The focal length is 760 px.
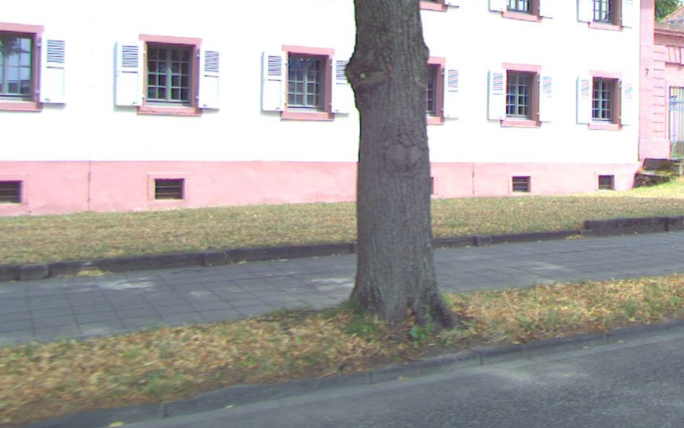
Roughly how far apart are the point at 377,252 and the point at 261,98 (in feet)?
42.5

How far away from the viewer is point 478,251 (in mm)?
9200

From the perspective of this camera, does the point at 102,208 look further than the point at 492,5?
No

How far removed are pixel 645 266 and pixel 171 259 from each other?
5160 millimetres

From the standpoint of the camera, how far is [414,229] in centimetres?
562

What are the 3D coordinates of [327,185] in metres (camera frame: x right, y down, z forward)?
(-0.34, -0.70, 18.86)

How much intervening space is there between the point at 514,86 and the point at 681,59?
7.23 meters

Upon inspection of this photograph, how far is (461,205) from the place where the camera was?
13.2m

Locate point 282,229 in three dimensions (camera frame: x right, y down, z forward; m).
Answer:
(-0.74, 0.17, 10.05)

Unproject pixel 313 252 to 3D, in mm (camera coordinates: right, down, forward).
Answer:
(-312, 426, 9108)

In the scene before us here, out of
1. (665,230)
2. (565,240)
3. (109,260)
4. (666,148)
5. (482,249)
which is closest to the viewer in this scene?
(109,260)

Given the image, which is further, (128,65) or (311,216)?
(128,65)

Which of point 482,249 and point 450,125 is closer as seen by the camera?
point 482,249

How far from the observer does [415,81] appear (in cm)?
561

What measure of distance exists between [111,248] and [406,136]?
4384 mm

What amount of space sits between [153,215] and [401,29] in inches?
303

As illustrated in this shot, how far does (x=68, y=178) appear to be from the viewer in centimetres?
1656

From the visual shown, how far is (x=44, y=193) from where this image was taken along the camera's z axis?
1637 centimetres

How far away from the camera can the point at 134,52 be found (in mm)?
16803

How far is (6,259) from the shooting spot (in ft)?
26.5

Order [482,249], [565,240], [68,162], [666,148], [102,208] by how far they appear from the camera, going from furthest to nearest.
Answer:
[666,148]
[68,162]
[102,208]
[565,240]
[482,249]

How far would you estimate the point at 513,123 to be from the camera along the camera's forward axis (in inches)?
827

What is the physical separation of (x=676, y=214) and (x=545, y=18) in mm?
10964
